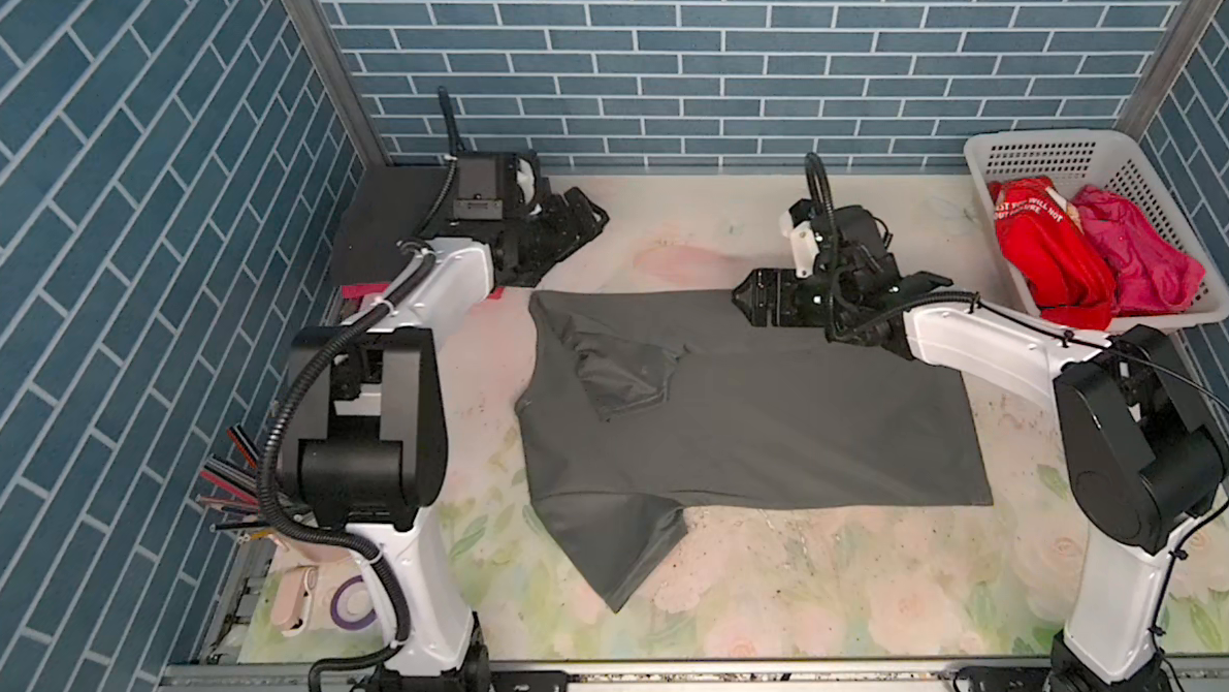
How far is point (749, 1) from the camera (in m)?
1.03
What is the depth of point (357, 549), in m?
0.54
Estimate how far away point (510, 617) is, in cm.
81.6
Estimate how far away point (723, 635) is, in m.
0.80
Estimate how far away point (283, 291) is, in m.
0.99
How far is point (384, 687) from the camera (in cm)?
64.6
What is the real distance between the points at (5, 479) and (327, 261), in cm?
51.6
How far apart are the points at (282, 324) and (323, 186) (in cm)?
21.9
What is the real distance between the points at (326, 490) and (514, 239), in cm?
31.5
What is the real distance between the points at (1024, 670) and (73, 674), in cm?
88.4
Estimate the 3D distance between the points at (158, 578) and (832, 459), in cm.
72.4
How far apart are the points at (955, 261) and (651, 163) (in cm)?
51.0
